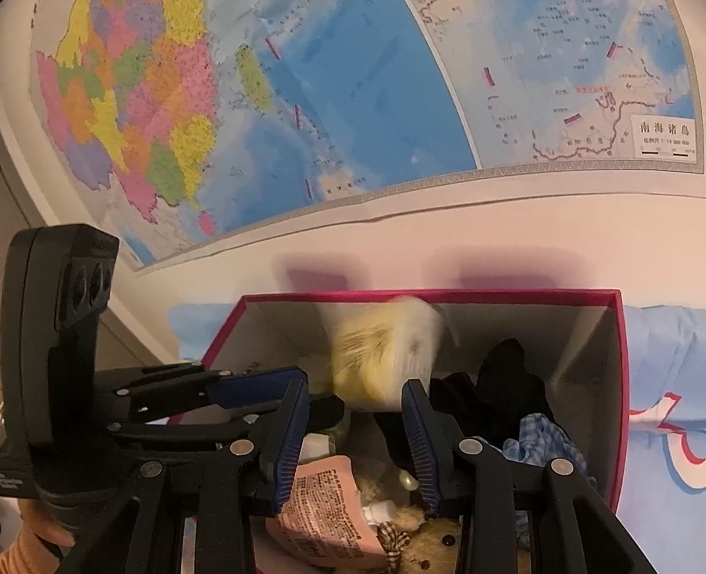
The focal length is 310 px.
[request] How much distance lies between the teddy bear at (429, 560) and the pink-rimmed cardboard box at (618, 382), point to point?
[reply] 116 mm.
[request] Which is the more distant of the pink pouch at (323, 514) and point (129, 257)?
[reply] Point (129, 257).
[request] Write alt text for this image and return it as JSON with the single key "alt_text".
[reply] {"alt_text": "Black robotic grippers over an open box holding a teddy bear, a pink packet and dark cloth, below a wall map"}
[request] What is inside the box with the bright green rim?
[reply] The box's rim is pinkish red, not green; it holds a teddy bear, a pink packet and some cloth.
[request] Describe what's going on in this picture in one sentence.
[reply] A black gripper reaches over an open box of assorted items, with a blurred yellow and white object above it and a colourful map on the wall behind.
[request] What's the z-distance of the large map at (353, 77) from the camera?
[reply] 140 mm.
